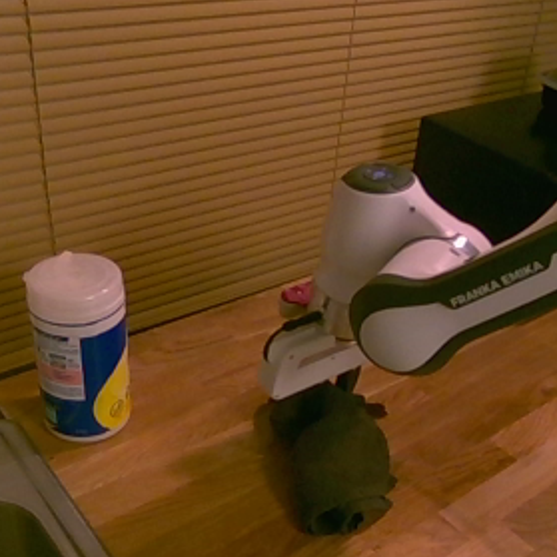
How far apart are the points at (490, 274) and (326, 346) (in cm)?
25.8
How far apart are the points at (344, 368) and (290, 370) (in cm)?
8.4
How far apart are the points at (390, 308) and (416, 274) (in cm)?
4.1
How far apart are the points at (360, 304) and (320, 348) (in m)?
0.148
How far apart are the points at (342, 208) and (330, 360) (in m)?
0.190
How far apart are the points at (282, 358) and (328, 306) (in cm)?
7.1
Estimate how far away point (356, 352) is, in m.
0.892
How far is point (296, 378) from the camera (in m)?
0.854
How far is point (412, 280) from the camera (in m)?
0.685
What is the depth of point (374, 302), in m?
0.690
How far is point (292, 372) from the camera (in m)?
0.843
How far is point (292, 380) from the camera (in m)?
0.852
